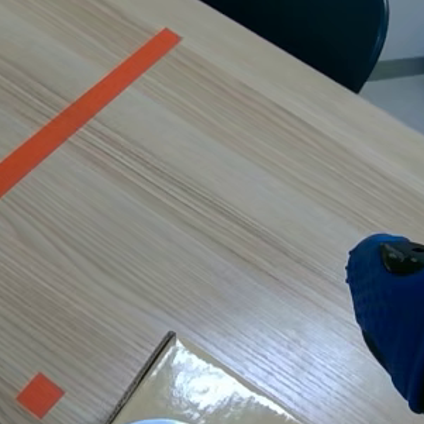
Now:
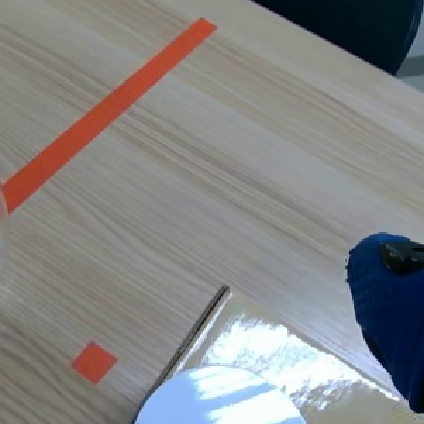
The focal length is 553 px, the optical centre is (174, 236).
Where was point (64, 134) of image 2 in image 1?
[18, 150]
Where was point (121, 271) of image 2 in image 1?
[73, 297]
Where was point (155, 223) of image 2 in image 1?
[110, 246]
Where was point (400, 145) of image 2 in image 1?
[361, 167]
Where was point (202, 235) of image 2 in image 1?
[157, 260]
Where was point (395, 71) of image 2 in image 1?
[359, 88]
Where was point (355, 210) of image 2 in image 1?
[313, 234]
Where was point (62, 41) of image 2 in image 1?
[20, 49]
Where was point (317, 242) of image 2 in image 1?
[274, 268]
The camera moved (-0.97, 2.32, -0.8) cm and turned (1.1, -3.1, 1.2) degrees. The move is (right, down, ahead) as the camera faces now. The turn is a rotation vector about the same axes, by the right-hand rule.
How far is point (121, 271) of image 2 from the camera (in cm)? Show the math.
Match in image 1: (73, 297)
Lens distortion: small
Without the rotation = (73, 297) rotated by (-1.1, 3.1, -1.2) degrees = (105, 309)
Parallax in y = 309 − 271 = 38 px
Pixels from centre = 309 − 236 = 73 px
Depth = (focal length × move down − pixels from centre × move ahead) / parallax = (553 × 2.32 − 73 × (-0.8)) / 38 = (1282.96 − (-58.4)) / 38 = 1341.36 / 38 = 35.3 cm
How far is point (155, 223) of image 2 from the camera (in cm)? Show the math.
Match in image 1: (110, 246)
Lens distortion: small
Without the rotation = (110, 246) rotated by (-1.1, 3.1, -1.2) degrees = (140, 258)
Parallax in y = 258 − 223 = 35 px
Pixels from centre = 258 − 236 = 22 px
Depth = (focal length × move down − pixels from centre × move ahead) / parallax = (553 × 2.32 − 22 × (-0.8)) / 35 = (1282.96 − (-17.6)) / 35 = 1300.56 / 35 = 37.2 cm
